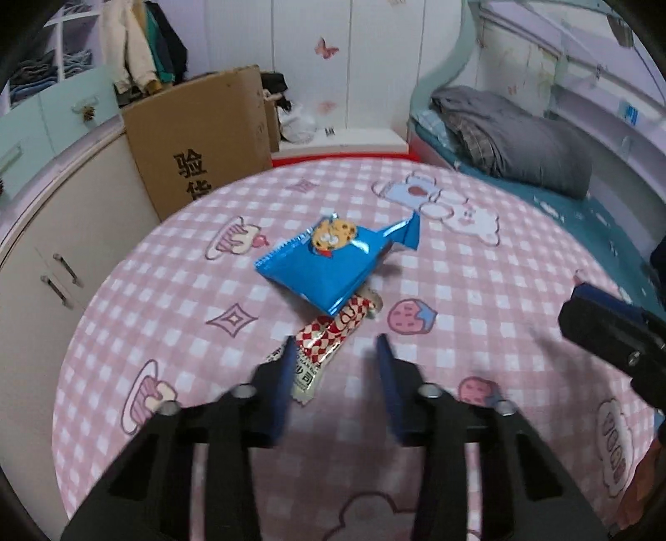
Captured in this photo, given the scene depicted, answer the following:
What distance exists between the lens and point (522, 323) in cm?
14.4

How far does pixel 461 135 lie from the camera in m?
0.906

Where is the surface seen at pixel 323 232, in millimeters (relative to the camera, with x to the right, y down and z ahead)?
(-6, -24, 137)

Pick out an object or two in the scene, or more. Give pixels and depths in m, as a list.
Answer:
- pink-checked desk [478,291]: 0.164 m
- red-and-white checked wrapper [333,333]: 0.134 m
- blue cookie packet [328,266]: 0.125 m

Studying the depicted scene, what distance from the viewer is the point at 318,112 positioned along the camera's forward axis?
48.29 inches

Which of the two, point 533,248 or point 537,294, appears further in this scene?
point 533,248

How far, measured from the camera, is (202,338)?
0.468ft

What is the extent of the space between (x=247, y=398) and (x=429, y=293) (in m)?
0.133

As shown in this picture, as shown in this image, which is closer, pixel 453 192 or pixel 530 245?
pixel 530 245

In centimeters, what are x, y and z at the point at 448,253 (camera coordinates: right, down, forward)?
(9.0, -2.0, 18.9)

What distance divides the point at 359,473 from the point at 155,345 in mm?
147

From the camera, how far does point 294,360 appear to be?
0.104 metres

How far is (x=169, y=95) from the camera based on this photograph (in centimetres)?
49.8

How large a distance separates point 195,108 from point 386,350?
82.9cm

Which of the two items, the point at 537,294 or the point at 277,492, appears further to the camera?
the point at 537,294

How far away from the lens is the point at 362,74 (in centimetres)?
107.0

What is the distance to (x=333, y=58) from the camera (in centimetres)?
98.6

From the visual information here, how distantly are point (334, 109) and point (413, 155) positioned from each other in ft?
1.712
